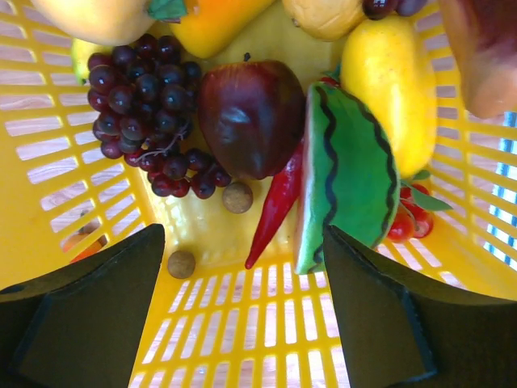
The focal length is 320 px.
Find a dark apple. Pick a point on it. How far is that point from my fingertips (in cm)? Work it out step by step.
Where the fingertips would meet: at (242, 233), depth ≈ 14.9 cm
Dark apple: at (252, 117), depth ≈ 20.1 cm
Ahead = object depth − fingertip depth = 20.1 − 14.9 = 5.2 cm
Right of the fingertips ≈ 0.4 cm
Down from the fingertips ≈ -6.7 cm
Total distance = √(ahead² + right² + down²) = √(5.2² + 0.4² + (-6.7)²) = 8.5 cm
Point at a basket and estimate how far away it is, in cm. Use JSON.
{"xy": [266, 322], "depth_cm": 22.9}
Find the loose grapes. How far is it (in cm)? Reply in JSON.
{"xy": [149, 97], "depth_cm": 20.9}
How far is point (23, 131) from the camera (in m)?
0.19
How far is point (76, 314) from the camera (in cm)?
7.7
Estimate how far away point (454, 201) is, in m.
0.23
